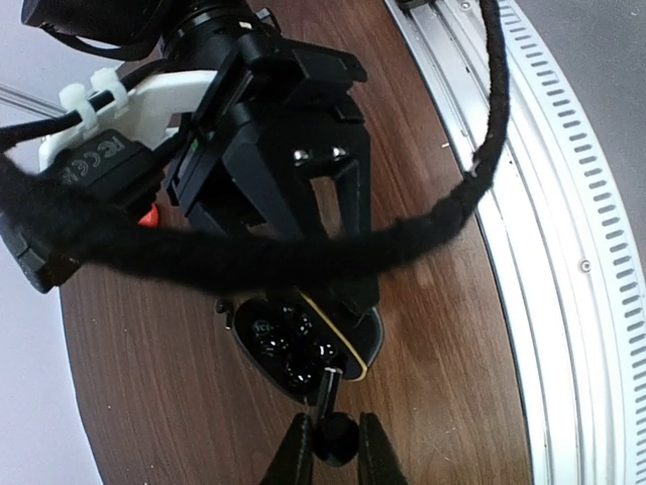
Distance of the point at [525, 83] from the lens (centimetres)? Roughly 24.5 centimetres from the viewpoint.
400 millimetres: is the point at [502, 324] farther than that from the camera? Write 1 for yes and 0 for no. 0
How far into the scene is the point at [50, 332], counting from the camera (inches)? About 19.4 inches.
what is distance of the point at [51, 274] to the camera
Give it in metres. Somewhere near 0.080 metres.
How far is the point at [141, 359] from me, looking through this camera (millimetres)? That's 399 millimetres.
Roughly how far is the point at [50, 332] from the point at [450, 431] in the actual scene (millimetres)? Best guess: 692 millimetres.
